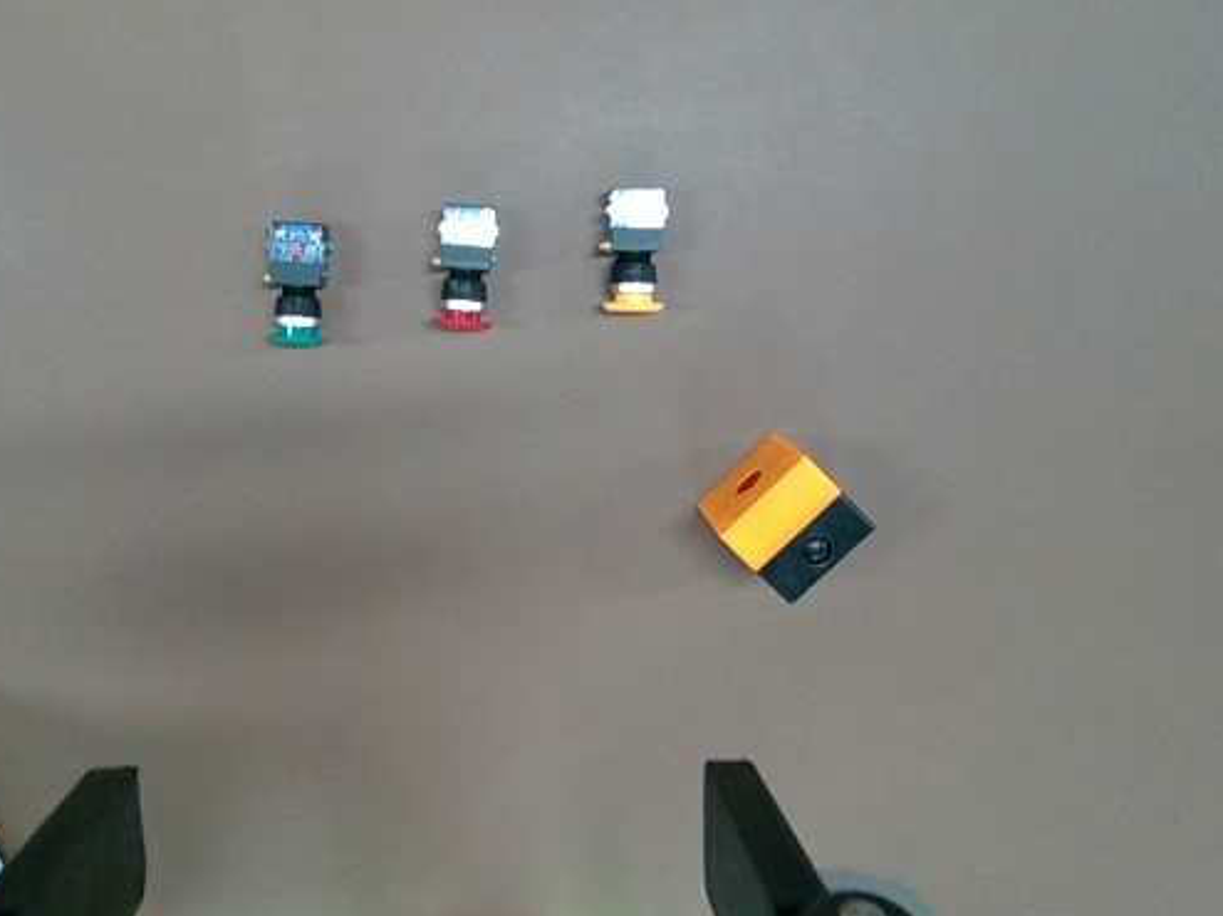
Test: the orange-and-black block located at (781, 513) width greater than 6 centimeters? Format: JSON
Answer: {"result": true}
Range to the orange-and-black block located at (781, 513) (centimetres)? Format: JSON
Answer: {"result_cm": 58.0}
